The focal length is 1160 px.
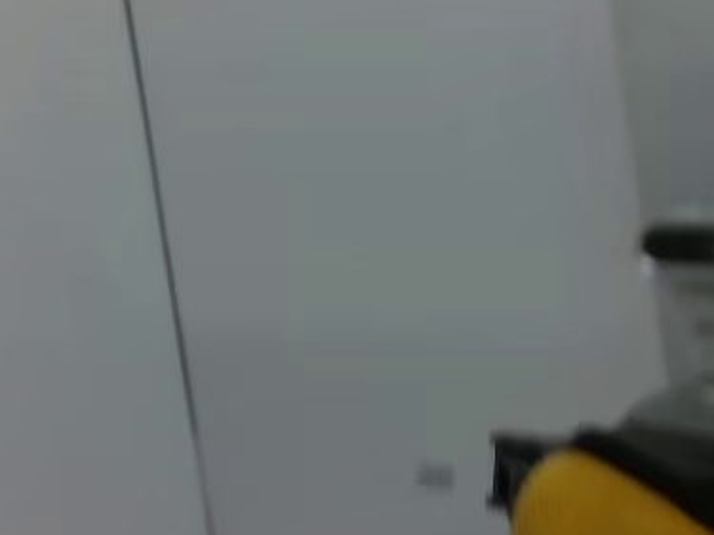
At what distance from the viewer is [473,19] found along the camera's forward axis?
0.96 meters

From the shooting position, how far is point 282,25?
3.101ft

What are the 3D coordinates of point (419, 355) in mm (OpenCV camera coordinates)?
(52, 73, 963)

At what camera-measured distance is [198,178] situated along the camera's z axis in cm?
94.1

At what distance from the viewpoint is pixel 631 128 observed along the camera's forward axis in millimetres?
966

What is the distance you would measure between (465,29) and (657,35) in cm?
31.7

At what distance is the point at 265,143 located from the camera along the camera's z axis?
0.95m

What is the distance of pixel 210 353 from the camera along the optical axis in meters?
0.94

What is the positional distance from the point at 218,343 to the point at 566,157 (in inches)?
12.81

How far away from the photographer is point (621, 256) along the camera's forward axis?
0.97 meters

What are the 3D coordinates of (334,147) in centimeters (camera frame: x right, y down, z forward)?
(-1.9, -9.9, 95.2)

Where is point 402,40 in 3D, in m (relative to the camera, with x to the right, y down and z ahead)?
(0.037, -0.185, 0.954)

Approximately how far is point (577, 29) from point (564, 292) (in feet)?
0.71

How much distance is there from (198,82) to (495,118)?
245 millimetres

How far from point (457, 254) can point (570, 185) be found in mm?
108

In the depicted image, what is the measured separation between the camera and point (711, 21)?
1.19m

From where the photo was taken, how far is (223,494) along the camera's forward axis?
37.45 inches

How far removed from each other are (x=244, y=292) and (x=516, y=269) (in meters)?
0.23
